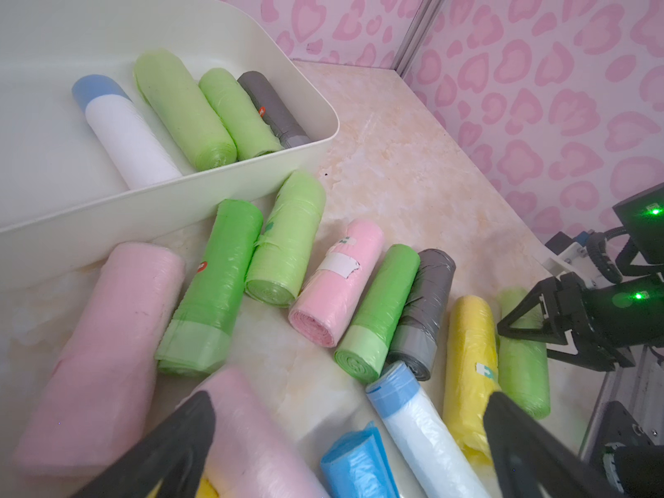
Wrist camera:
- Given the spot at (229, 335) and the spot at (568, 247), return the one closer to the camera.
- The spot at (229, 335)
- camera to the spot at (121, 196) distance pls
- Approximately 20.0 centimeters
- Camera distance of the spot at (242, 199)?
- Approximately 29.5 centimeters
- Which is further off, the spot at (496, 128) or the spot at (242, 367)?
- The spot at (496, 128)
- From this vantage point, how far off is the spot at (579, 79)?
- Approximately 47.0 centimeters
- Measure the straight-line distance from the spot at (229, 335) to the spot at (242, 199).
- Approximately 13.4 centimeters
